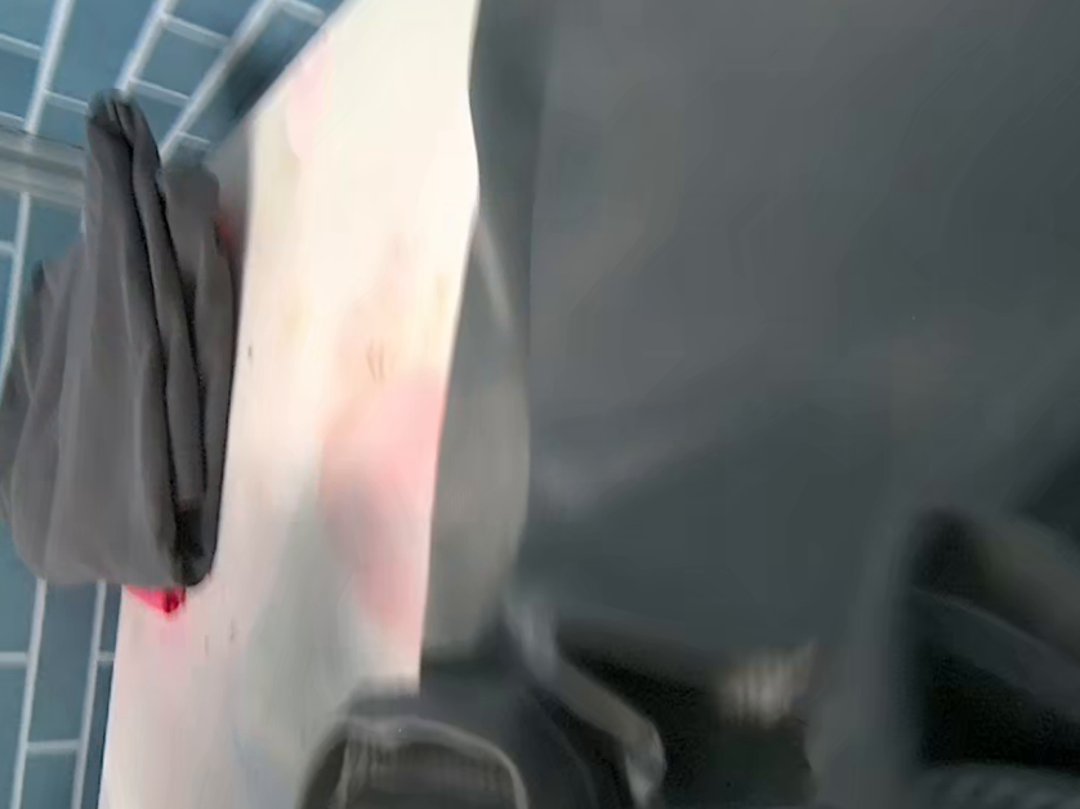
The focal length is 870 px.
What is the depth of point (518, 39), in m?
0.221
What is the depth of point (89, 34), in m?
0.484
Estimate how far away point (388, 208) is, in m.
0.297
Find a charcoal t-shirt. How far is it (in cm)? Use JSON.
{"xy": [111, 379], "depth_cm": 44.1}
